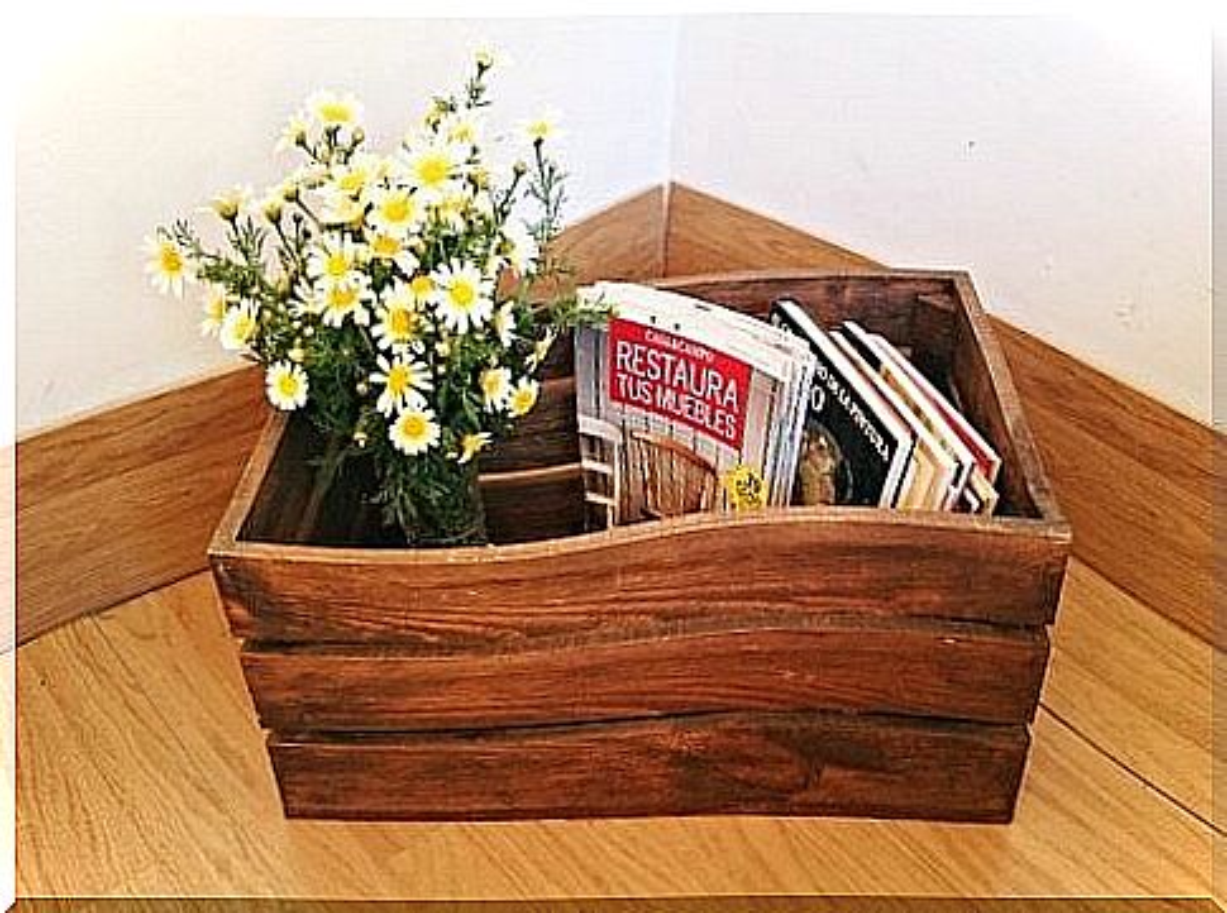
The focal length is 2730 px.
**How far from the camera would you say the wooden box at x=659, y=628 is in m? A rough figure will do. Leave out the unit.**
1.6

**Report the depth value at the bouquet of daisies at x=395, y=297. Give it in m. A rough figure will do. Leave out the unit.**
1.5

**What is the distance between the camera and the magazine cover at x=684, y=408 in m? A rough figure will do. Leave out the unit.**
1.7

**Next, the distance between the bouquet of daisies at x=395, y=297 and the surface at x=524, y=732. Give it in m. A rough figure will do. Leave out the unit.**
0.3

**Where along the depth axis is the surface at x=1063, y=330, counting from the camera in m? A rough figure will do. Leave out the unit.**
1.9

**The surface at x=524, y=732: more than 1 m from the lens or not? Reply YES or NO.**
YES

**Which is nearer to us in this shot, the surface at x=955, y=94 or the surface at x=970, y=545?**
surface at x=970, y=545

